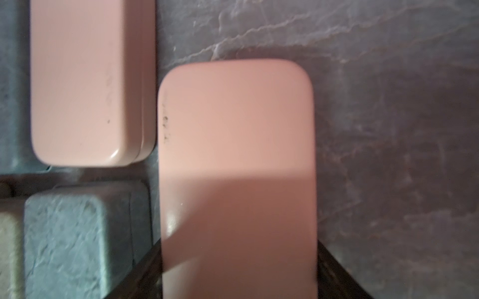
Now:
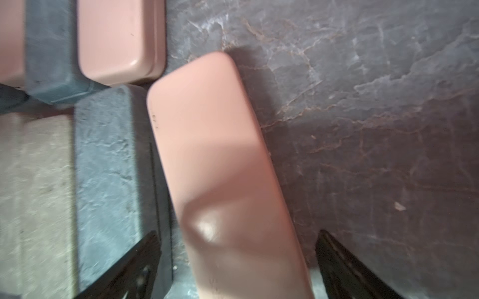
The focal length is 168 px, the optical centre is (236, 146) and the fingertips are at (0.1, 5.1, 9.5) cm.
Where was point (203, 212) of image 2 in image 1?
out of view
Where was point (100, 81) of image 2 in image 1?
[64, 166]
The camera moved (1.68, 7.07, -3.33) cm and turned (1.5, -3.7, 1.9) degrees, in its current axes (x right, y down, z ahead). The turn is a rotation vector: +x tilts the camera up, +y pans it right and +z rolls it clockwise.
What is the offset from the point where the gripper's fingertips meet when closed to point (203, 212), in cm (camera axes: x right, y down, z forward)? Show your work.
In image 1: out of view, so can't triangulate
Depth ≈ 10.6 cm
Right of the camera ≈ -2.1 cm
Down from the camera ≈ 3.9 cm
Offset = (right, down, depth) − fingertips = (-2.1, 3.9, 10.6) − (0.1, 5.1, 9.5) = (-2.2, -1.2, 1.1) cm
Would closing now pinch that exact spot? maybe
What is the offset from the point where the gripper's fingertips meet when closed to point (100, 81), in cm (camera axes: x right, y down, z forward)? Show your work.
In image 1: (64, 166)
Lens distortion: small
With the camera's turn undone = (64, 166) rotated by (-1.5, 3.7, -1.9) degrees = (85, 174)
Disparity in y = 174 − 81 = 93 px
Pixels from centre = 174 − 146 = 28 px
Depth = (focal length × move down − pixels from centre × move ahead) / disparity = (168 × 7.07 − 28 × (-3.33)) / 93 = (1187.76 − (-93.24)) / 93 = 1281 / 93 = 13.8 cm
Right of the camera ≈ -11.2 cm
Down from the camera ≈ -5.0 cm
Offset = (right, down, depth) − fingertips = (-11.2, -5.0, 13.8) − (0.1, 5.1, 9.5) = (-11.3, -10.1, 4.3) cm
Would closing now pinch that exact spot? no
